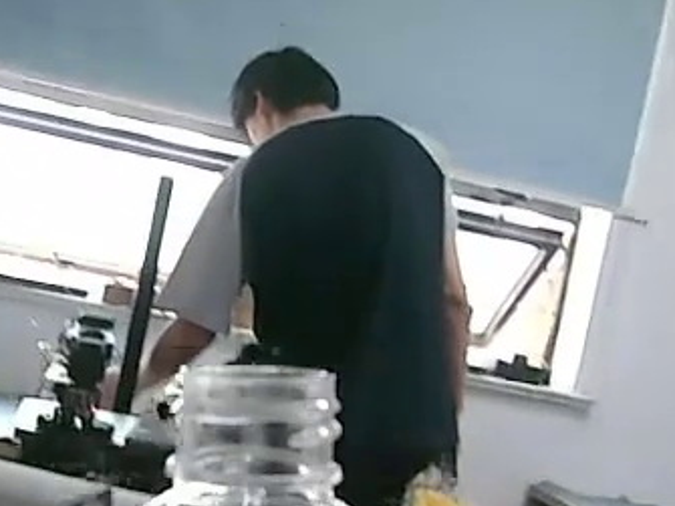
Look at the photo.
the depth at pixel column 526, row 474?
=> Roughly 2498 mm.
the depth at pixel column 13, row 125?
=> Roughly 2165 mm.
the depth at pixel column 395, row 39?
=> Roughly 2306 mm.
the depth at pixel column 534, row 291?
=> Roughly 2556 mm.
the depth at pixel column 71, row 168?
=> Roughly 2224 mm.
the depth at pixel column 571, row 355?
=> Roughly 2534 mm.
